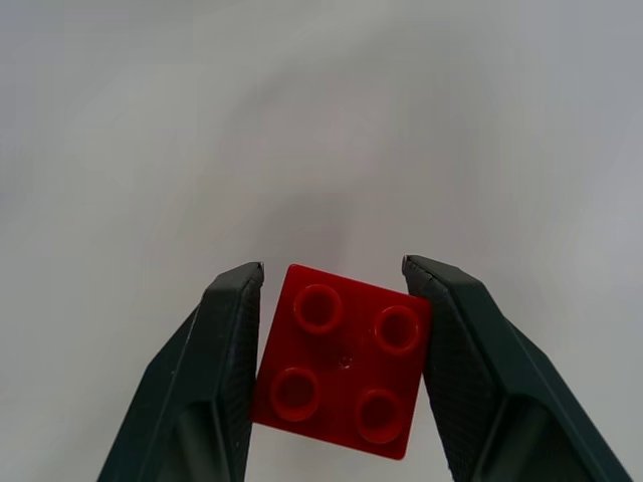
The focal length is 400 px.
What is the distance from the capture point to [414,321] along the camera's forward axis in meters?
0.079

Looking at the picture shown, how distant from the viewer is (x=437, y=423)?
79 mm

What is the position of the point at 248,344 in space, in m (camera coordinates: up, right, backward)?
(-0.021, -0.013, -0.078)

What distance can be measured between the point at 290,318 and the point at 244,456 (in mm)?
26

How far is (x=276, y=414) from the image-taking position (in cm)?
7.6

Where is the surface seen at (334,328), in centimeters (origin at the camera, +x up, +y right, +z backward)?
(-1.7, 0.4, -7.7)

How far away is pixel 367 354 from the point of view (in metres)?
0.079

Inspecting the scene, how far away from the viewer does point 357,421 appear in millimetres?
76

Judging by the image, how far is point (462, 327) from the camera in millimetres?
67

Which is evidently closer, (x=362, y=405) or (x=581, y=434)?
(x=581, y=434)

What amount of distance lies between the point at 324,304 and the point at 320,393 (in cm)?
1.7

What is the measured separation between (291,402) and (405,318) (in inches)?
1.09

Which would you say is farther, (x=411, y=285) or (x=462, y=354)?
(x=411, y=285)

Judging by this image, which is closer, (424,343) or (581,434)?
(581,434)

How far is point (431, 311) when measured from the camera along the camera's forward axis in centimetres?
8.2

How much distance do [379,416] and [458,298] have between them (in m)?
0.028

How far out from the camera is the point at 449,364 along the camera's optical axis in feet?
0.237

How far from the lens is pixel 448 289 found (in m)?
0.076

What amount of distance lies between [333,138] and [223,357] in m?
0.125

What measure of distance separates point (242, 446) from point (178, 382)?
0.063ft

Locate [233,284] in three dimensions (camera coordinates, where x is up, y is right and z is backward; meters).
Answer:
(-0.009, -0.017, -0.080)
